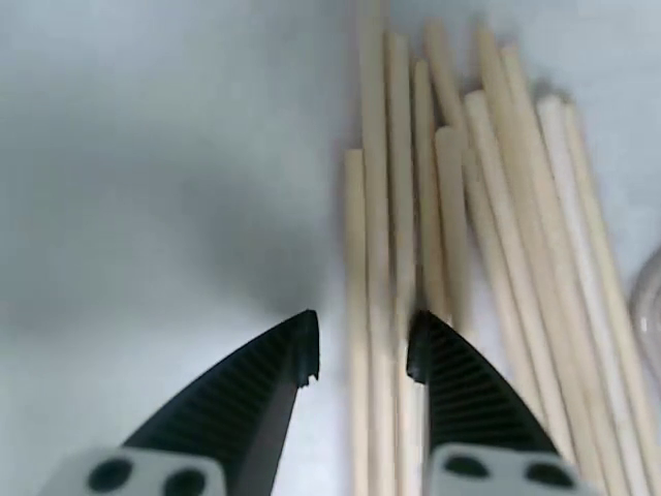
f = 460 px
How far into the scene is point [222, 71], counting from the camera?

about 11 cm

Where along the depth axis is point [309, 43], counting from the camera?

about 11 cm

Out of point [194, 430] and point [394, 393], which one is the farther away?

point [394, 393]

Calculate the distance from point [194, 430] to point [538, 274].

about 9 cm

